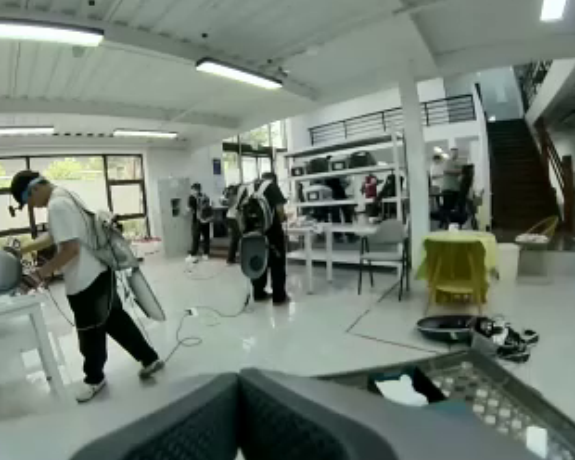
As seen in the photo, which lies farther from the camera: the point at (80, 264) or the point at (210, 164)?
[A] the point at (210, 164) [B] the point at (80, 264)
A

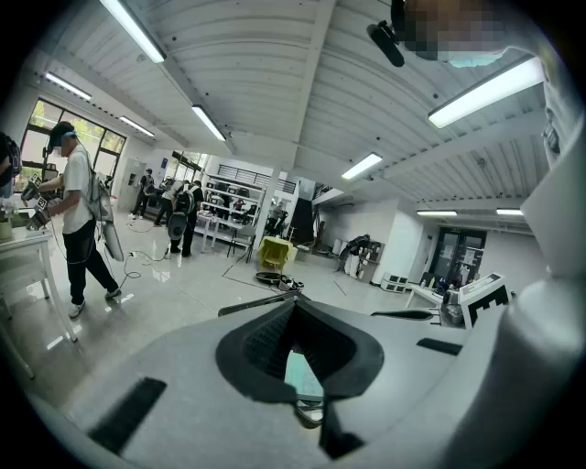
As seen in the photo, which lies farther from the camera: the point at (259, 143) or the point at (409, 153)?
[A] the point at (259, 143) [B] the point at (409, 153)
A

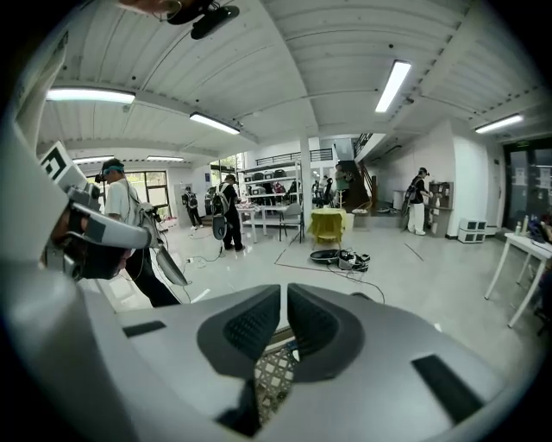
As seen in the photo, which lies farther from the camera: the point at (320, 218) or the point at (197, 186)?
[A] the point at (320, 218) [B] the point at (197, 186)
B

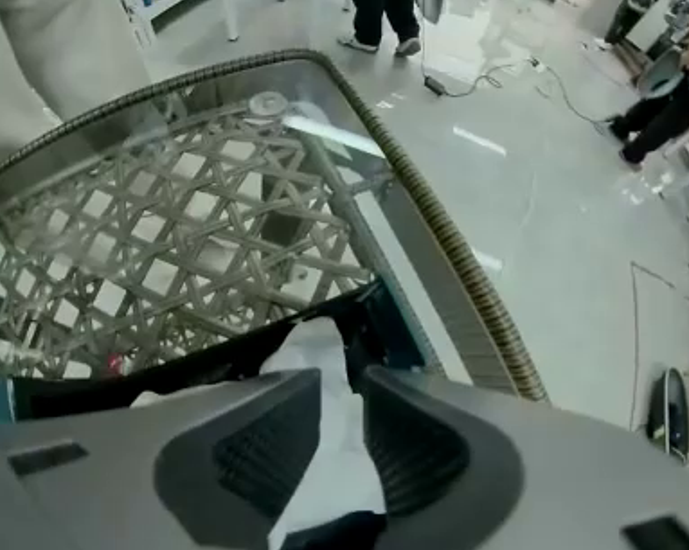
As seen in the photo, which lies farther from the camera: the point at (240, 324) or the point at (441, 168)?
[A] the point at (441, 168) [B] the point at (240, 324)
A

